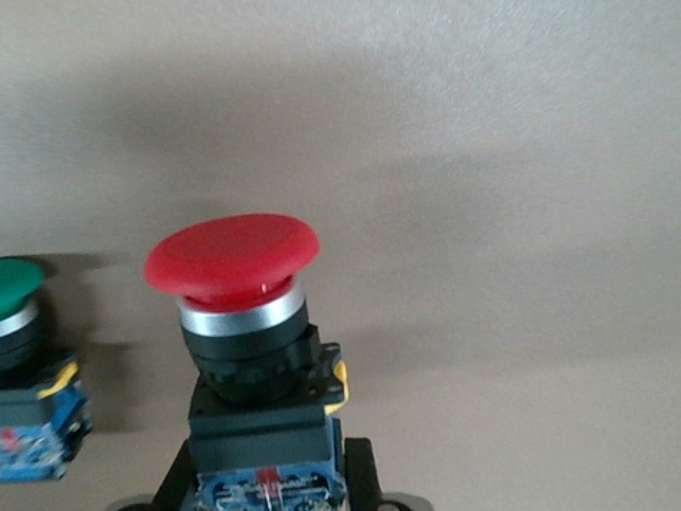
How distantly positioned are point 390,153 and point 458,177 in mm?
25

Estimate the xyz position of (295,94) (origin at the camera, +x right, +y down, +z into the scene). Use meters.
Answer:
(-0.015, -0.054, 0.186)

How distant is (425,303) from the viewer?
21.0 cm

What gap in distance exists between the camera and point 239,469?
0.129 meters

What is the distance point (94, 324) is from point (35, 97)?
0.282 ft

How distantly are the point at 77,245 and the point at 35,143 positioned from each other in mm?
39

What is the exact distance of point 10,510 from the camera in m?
0.241

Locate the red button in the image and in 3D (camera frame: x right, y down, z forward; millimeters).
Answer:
[256, 363], at (-19, 24, 123)

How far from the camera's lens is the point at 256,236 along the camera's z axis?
129mm

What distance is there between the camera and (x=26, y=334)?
0.191m

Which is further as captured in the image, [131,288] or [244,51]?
[131,288]

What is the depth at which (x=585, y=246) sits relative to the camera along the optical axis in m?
0.204

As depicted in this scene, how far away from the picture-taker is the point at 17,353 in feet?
0.622

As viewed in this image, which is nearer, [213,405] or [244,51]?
[213,405]

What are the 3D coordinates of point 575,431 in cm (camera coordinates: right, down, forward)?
(9.5, 7.2, 22.9)

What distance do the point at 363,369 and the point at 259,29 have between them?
129mm

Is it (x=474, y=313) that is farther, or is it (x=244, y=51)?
(x=474, y=313)

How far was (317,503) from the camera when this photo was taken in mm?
134
